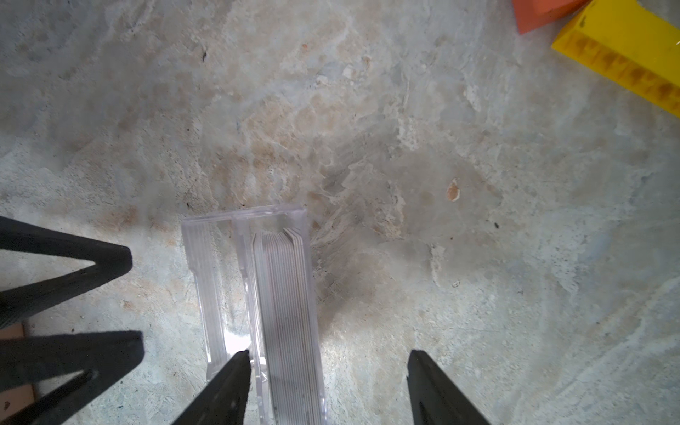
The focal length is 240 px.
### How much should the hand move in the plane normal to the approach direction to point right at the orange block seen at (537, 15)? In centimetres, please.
Right: 10.6 centimetres, up: 12.3 centimetres

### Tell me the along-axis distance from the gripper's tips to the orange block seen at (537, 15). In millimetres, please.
94 millimetres

